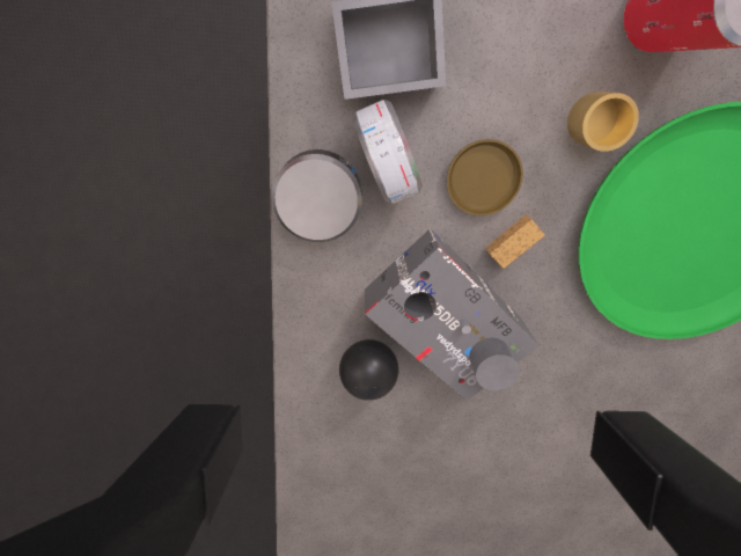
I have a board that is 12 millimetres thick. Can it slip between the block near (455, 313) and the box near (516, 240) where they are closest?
Yes
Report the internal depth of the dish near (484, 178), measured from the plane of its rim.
Approx. 9 millimetres
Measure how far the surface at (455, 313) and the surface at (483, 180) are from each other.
Approx. 136 millimetres
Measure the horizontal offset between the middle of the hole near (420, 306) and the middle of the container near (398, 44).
Approx. 233 millimetres
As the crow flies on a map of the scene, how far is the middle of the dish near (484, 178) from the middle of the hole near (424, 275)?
Approx. 102 millimetres
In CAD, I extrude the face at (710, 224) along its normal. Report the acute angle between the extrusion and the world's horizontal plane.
Approx. 90 degrees
